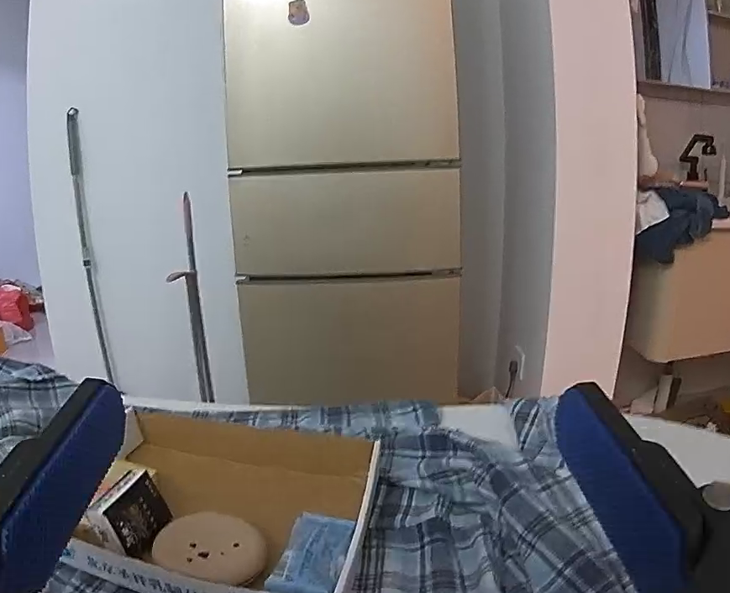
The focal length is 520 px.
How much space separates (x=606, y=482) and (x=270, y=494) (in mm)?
371

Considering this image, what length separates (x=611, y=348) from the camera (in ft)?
4.358

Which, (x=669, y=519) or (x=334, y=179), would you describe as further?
(x=334, y=179)

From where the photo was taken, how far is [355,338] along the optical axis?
3.991ft

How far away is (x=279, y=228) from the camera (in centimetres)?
114.6

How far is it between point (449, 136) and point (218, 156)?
2.761ft

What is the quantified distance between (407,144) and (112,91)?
1.110 metres

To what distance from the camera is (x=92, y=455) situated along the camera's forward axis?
89mm

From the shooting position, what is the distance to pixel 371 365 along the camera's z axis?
1.236 metres

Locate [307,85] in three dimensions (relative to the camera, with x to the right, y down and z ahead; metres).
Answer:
(-0.123, -0.459, 1.054)

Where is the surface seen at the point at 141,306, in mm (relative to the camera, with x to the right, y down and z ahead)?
(-803, 49, 1745)

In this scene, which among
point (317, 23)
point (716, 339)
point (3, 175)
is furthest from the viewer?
point (3, 175)

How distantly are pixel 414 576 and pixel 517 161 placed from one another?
54.14 inches

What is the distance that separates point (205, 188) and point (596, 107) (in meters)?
1.221

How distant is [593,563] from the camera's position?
0.885 feet

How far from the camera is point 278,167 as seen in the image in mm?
1108

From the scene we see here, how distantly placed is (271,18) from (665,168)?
140.8cm

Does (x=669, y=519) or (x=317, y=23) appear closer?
(x=669, y=519)

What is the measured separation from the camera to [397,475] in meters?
0.430

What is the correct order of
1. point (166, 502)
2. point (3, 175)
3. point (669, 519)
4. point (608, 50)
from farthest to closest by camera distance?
point (3, 175)
point (608, 50)
point (166, 502)
point (669, 519)

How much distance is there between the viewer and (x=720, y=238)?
1197mm

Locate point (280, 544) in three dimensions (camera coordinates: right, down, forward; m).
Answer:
(-0.060, 0.187, 0.350)

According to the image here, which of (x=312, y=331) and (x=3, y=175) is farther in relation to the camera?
(x=3, y=175)
